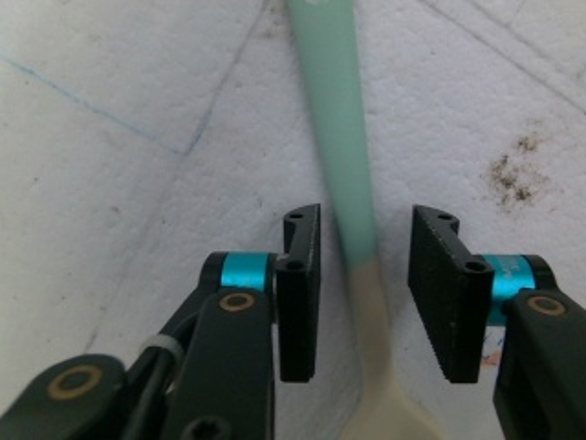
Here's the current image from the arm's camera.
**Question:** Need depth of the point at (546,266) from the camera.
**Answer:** 0.069 m

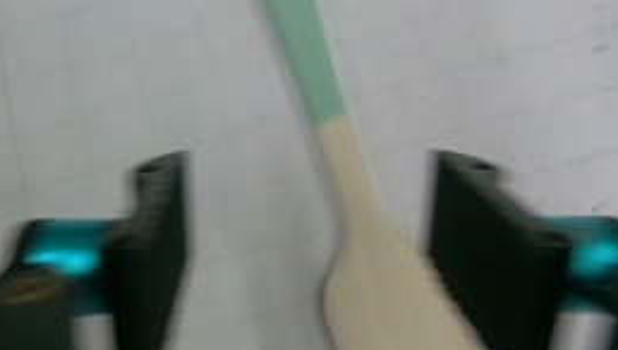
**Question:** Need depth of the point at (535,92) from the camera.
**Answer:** 0.178 m

